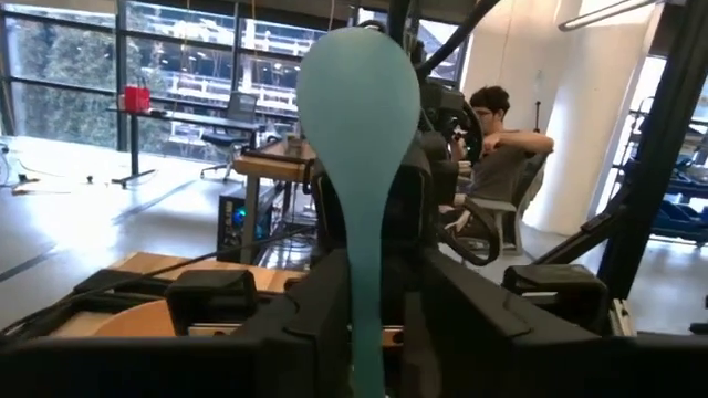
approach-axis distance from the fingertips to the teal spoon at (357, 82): 0.006 m
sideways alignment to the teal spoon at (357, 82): 0.010 m left
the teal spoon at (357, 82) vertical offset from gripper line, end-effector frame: 0.053 m up
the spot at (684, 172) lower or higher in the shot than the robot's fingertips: higher
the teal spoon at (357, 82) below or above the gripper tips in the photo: above
